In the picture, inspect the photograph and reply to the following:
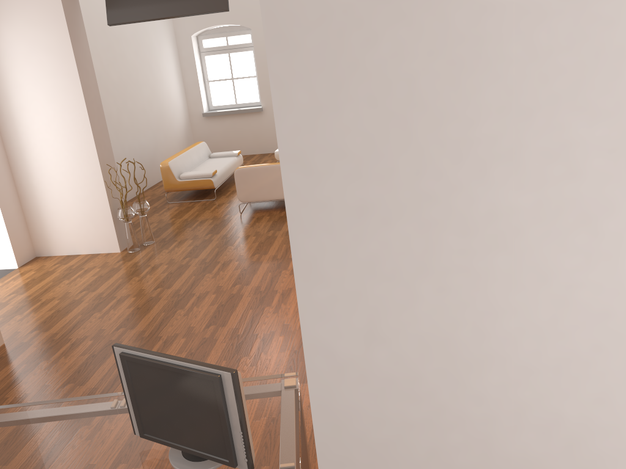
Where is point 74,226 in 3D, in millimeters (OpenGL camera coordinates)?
(-2853, 92, -6495)

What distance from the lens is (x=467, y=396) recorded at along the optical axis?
3.31 ft

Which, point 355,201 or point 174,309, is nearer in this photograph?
point 355,201

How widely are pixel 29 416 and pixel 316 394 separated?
68.4 inches

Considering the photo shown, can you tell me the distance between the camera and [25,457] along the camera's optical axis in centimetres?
201

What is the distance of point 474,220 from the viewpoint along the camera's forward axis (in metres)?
0.90

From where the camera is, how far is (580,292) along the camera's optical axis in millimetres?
912

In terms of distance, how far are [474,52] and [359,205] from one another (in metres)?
0.29

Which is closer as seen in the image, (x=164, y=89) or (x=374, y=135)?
(x=374, y=135)

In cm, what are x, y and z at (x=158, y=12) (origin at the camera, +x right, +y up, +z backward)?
(-169, 242, -590)

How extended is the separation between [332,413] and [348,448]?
89 mm

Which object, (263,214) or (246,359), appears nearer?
(246,359)

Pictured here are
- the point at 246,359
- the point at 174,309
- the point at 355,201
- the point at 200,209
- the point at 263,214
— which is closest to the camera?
the point at 355,201

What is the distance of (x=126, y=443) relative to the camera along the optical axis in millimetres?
2022

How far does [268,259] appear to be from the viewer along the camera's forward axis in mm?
5771

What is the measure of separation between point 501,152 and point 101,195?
6.12 meters

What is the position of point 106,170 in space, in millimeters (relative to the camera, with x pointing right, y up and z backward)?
(-2406, 752, -6321)

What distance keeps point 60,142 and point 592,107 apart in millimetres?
6326

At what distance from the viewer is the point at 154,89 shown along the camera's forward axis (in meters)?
10.3

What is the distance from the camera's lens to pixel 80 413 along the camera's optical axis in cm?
223

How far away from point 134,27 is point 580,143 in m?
10.1

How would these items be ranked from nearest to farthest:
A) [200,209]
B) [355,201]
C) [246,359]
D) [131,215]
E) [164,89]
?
[355,201], [246,359], [131,215], [200,209], [164,89]

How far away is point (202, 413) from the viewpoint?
1.75 m
